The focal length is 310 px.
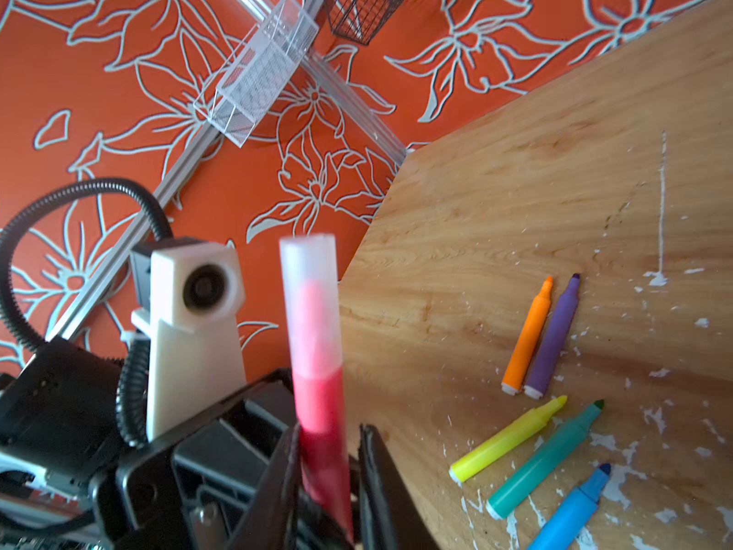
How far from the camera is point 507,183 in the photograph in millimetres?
496

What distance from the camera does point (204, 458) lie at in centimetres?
12.0

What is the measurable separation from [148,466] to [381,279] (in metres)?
0.519

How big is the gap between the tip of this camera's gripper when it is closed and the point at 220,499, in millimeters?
70

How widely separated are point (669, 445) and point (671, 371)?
0.159ft

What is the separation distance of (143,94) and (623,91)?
0.797 m

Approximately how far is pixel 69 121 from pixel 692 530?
889mm

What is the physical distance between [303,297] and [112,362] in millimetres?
180

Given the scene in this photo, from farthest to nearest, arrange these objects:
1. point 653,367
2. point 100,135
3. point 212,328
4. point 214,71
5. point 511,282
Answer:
point 214,71, point 100,135, point 511,282, point 653,367, point 212,328

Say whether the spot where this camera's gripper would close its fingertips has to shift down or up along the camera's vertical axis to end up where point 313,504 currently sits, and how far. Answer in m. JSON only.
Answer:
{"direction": "down", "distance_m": 0.018}

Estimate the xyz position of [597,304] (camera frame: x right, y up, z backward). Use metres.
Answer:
(0.210, -0.025, -0.312)

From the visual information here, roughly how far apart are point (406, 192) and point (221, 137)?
44.0 cm

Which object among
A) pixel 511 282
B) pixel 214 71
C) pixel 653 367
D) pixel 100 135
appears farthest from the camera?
pixel 214 71

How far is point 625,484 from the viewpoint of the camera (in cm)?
23.6

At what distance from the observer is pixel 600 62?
1.597 ft

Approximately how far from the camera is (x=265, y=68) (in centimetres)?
58.2

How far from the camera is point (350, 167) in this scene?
83.5 centimetres

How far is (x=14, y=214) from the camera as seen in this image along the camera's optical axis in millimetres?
460

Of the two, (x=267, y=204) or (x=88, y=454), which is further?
(x=267, y=204)

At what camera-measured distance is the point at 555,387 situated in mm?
298

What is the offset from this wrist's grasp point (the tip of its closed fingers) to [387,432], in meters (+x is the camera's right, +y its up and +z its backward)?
(0.035, -0.139, -0.309)

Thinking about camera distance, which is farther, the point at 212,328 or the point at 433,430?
the point at 433,430

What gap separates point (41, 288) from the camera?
19.01 inches

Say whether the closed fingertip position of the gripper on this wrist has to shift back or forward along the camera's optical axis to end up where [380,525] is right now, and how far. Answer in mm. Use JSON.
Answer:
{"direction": "back", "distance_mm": 28}

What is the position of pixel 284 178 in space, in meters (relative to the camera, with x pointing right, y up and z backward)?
(-0.204, 0.222, -0.732)

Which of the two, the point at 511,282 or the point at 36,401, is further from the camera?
the point at 511,282

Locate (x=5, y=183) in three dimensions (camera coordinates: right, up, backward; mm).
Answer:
(-617, 146, -453)
